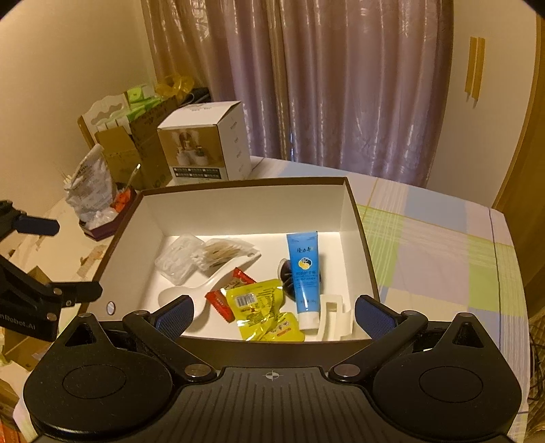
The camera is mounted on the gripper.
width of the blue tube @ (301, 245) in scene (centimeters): 3.4
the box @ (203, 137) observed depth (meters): 0.411
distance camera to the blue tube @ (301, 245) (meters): 0.360
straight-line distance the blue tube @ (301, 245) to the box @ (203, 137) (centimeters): 25.0
